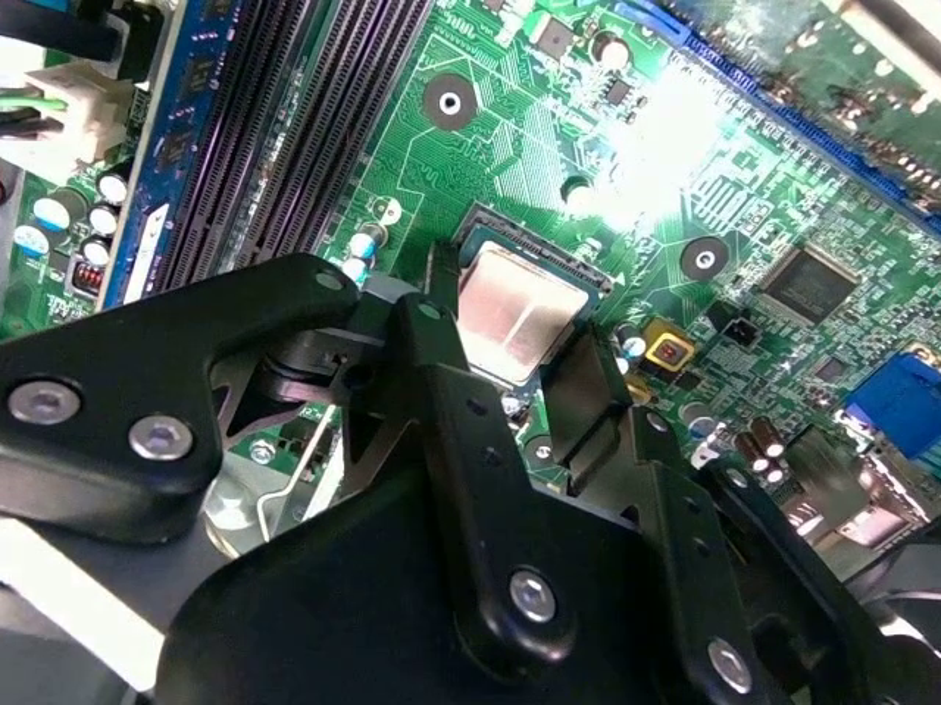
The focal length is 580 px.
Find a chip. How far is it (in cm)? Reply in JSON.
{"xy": [809, 285], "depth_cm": 15.2}
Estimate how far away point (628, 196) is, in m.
0.141
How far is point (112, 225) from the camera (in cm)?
13.1
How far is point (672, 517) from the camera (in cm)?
8.9
